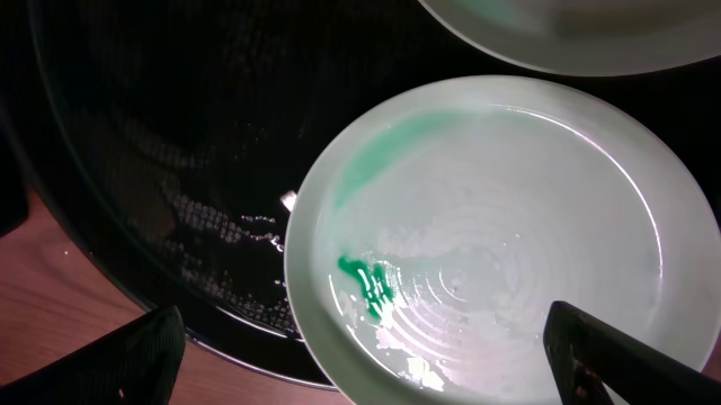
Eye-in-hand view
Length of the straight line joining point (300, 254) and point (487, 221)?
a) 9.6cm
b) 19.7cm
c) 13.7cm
a)
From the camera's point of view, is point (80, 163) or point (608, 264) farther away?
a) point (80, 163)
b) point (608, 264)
a)
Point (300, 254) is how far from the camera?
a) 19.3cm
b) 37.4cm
a)
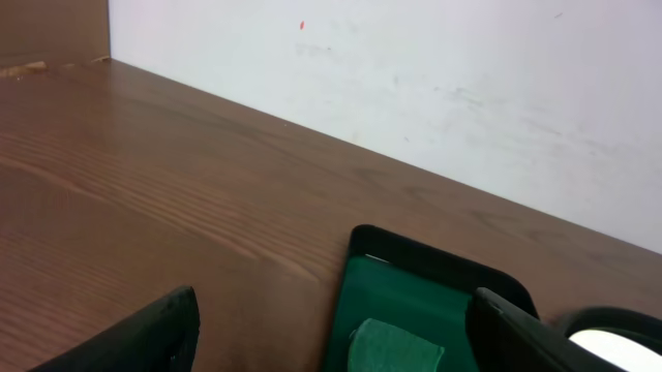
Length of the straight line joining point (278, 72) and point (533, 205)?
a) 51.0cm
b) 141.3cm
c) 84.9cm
a)
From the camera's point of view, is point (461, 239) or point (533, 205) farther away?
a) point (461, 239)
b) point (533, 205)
b)
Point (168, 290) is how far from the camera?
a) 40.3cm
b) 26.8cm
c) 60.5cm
b)
